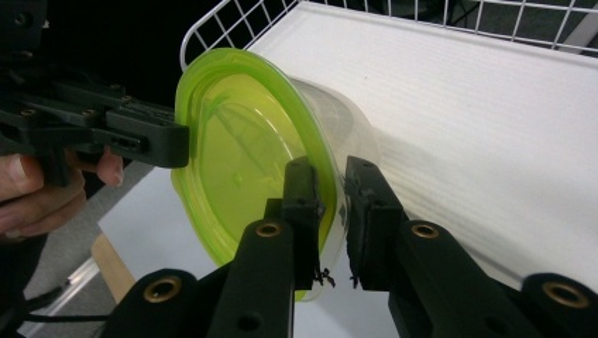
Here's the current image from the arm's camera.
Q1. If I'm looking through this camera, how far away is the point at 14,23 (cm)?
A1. about 16.9 cm

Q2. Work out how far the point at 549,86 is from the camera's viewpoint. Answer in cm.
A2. about 19.4 cm

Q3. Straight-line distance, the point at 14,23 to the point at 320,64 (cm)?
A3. about 20.7 cm

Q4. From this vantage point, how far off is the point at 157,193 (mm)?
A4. about 525 mm

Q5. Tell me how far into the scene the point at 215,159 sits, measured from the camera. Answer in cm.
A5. about 16.1 cm

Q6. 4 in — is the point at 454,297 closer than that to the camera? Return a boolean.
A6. true

